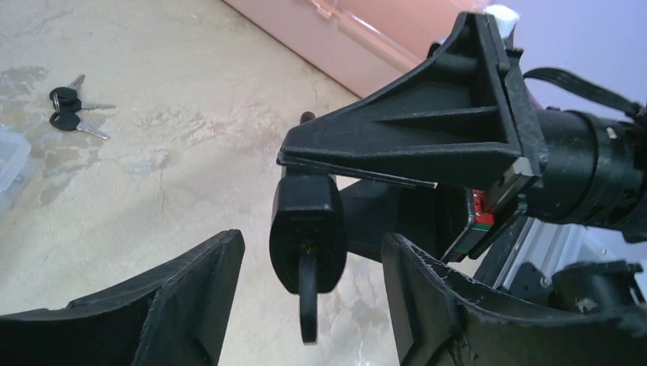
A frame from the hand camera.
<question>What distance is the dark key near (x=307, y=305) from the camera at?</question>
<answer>10.8 cm.</answer>
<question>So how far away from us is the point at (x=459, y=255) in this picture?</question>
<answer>The point at (x=459, y=255) sits about 16.4 cm away.</answer>
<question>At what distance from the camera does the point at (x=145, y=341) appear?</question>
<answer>The depth is 7.0 cm.</answer>
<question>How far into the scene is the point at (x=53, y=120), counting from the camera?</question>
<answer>33.2 cm, roughly.</answer>
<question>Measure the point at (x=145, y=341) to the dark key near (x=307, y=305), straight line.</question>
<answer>Around 5.0 cm.</answer>
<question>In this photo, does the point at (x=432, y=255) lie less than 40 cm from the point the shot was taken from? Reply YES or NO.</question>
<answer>YES</answer>
